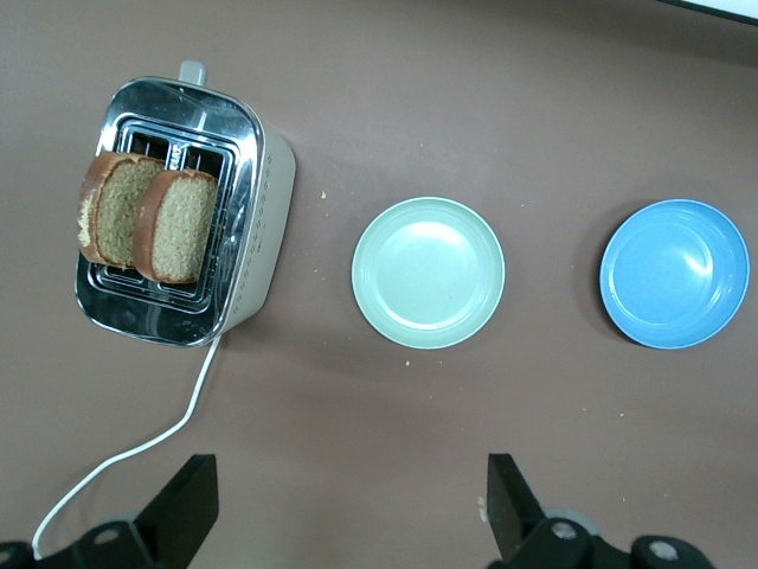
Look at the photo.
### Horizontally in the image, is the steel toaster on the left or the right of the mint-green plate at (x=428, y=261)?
Left

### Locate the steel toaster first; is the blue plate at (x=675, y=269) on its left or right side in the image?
Right

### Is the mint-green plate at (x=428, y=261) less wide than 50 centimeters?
Yes

